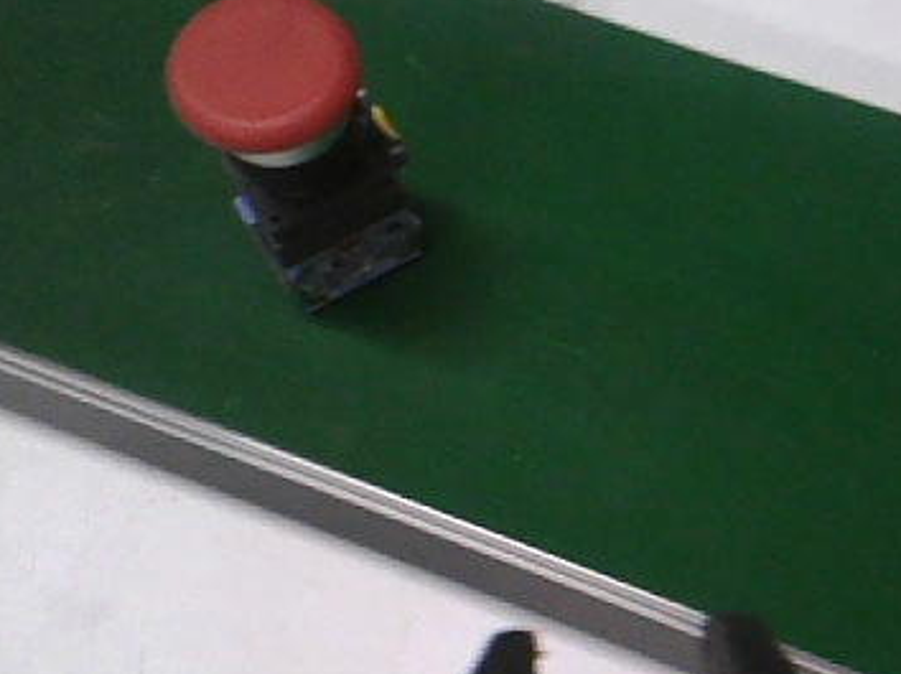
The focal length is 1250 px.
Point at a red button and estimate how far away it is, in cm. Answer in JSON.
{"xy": [263, 69], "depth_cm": 23.3}
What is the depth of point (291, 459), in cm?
29.6
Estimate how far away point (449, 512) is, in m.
0.289
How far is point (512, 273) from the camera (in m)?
0.313
